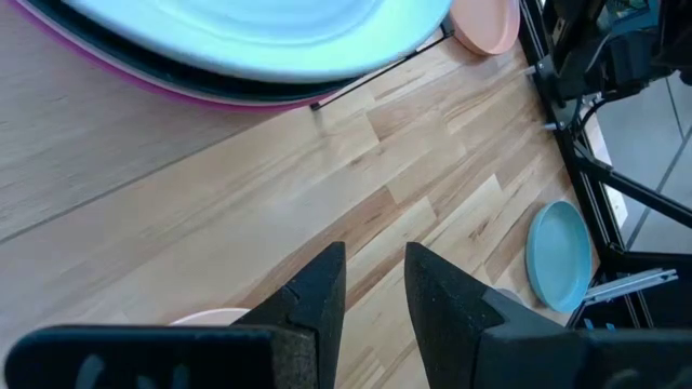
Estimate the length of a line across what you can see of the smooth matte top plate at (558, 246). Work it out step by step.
Real span: about 18.4 cm
Edges: (559, 201), (559, 310)
Span in pixels = 310 - 201 = 109 px
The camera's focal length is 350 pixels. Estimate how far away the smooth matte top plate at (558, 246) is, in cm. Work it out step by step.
Depth = focal length * real span / span in pixels = 350 * 18.4 / 109 = 59.1 cm
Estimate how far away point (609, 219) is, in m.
0.689
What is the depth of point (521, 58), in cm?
59.9
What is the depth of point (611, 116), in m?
2.721
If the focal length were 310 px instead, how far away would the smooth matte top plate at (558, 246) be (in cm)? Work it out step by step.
Depth = focal length * real span / span in pixels = 310 * 18.4 / 109 = 52.3 cm
